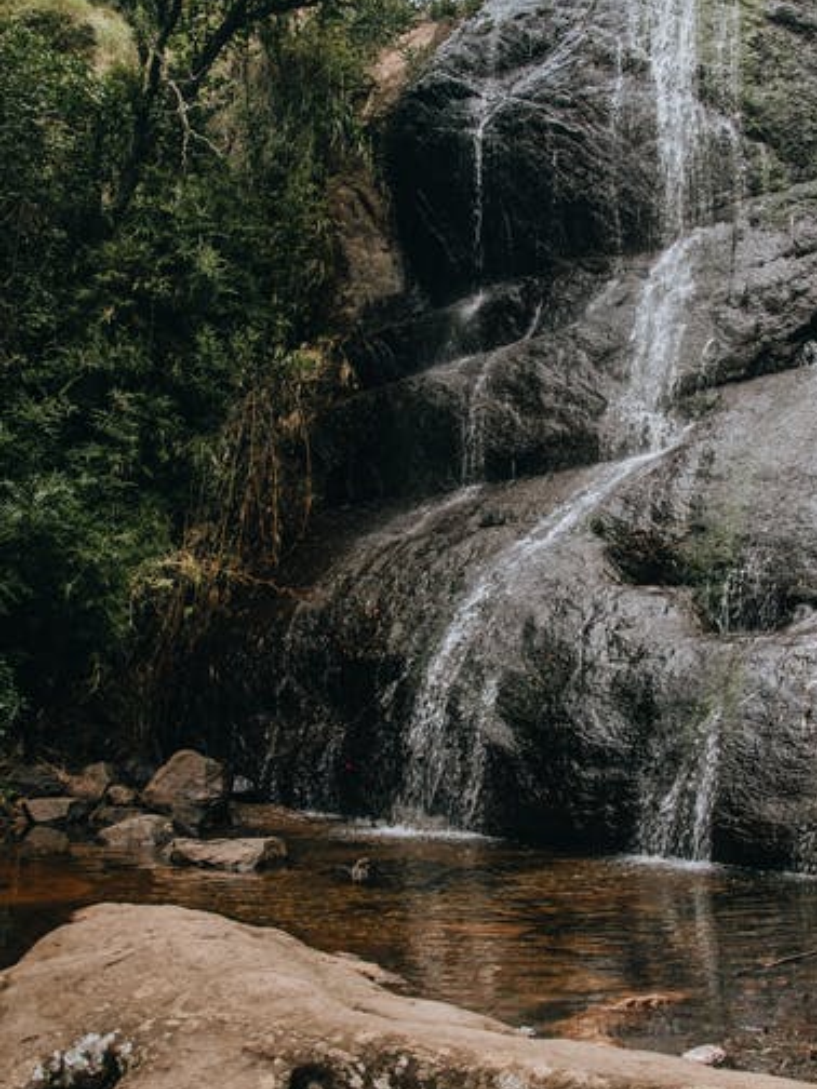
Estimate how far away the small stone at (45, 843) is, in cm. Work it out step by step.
Edges: (20, 842), (70, 843)
Physical span ≈ 37.3 cm
Apparent span = sqrt((70 - 20)^2 + (843 - 842)^2) = 50 px
Focal length ≈ 1250 px
Distance = focal length * physical span / apparent span = 1250 * 37.3 / 50 = 932.5 cm
